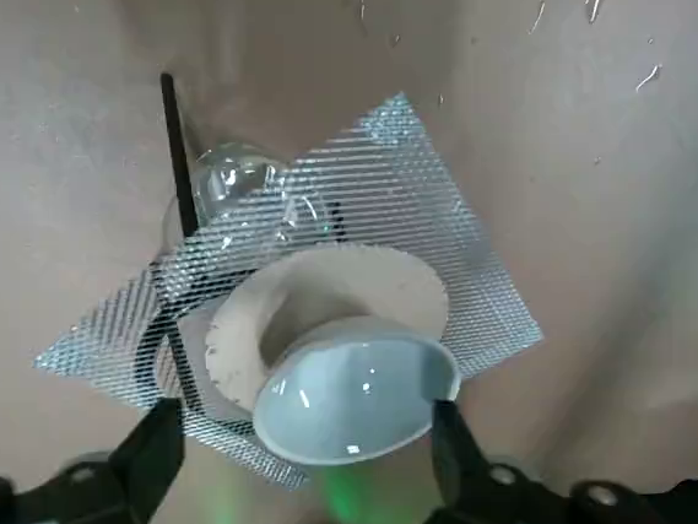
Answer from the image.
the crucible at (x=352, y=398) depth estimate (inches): 5.8
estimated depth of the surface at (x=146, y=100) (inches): 8.6
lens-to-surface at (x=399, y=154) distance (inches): 4.8
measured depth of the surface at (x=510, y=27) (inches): 9.8
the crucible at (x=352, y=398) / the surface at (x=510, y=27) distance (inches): 8.3
